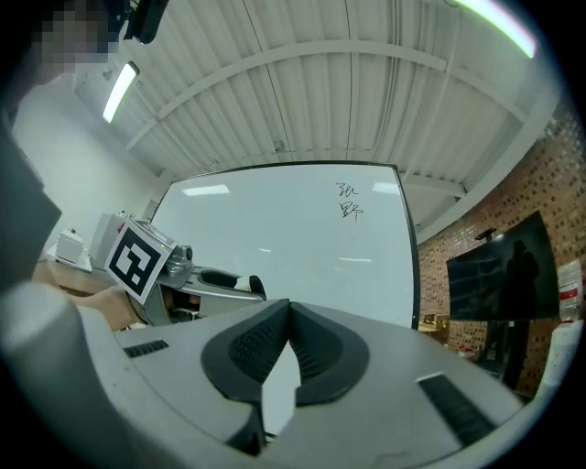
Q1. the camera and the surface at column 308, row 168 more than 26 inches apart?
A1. No.

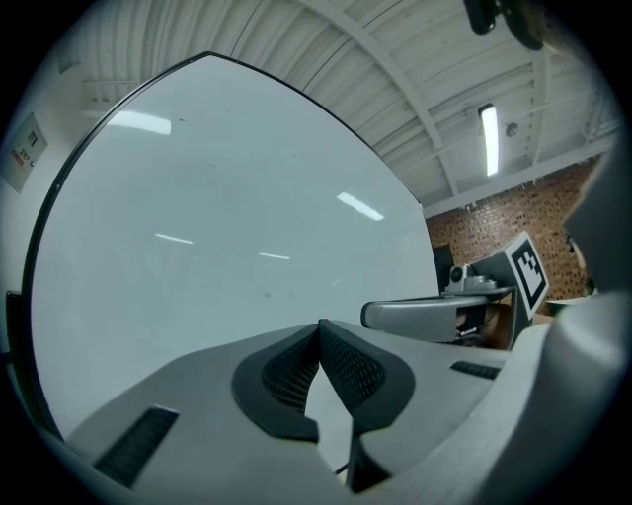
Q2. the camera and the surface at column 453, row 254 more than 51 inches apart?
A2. Yes.

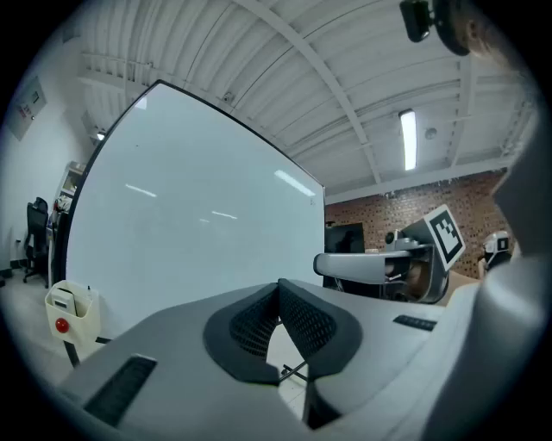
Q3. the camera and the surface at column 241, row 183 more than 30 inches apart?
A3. No.

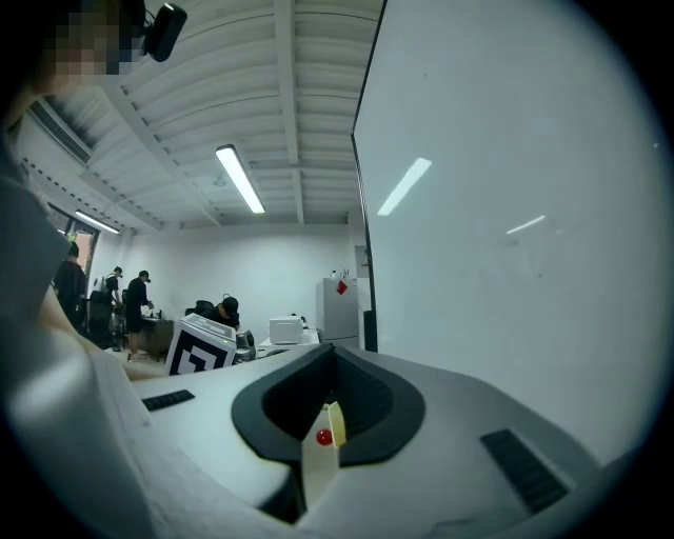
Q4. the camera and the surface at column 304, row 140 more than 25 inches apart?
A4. Yes.

